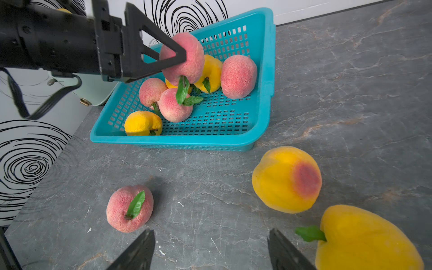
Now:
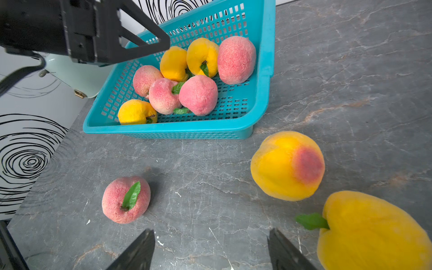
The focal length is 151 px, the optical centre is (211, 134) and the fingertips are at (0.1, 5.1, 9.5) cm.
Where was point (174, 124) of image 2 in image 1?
[179, 137]
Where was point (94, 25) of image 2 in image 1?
[121, 45]
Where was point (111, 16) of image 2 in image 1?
[135, 36]
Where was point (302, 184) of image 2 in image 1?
[301, 197]
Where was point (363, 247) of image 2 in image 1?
[358, 259]
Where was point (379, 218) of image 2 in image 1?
[372, 232]
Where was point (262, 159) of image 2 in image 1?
[263, 173]
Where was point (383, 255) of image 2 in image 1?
[375, 266]
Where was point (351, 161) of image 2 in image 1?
[347, 176]
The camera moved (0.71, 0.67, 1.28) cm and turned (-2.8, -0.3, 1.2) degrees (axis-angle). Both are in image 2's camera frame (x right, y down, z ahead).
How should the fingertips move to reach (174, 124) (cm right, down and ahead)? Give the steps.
Same point in image 1: (179, 137)
Lens distortion: small
Corrected for the turn = (179, 137) rotated by (2.8, 0.3, -1.2) degrees = (180, 130)
Parallax in x = 180 - 174 = 6 px, too small to triangulate
Estimated depth ≈ 19.6 cm
Right of the camera = (x - centre x) · depth / focal length = (174 - 211) · 19.6 / 151 = -4.8 cm
Down from the camera = (y - centre y) · depth / focal length = (124 - 134) · 19.6 / 151 = -1.3 cm
From the fingertips = (right, down, depth) - fingertips = (-4.8, -1.3, 19.6) - (0.1, 5.1, 9.5) = (-4.9, -6.4, 10.1) cm
Between the fingers? no
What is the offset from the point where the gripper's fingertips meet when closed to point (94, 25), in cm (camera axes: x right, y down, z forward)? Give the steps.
Same point in image 1: (121, 45)
Lens distortion: small, but non-square pixels can throw off triangulation
Estimated depth ≈ 14.4 cm
Right of the camera ≈ -11.2 cm
Down from the camera ≈ -9.7 cm
From the fingertips = (right, down, depth) - fingertips = (-11.2, -9.7, 14.4) - (0.1, 5.1, 9.5) = (-11.3, -14.8, 4.9) cm
Between the fingers? no
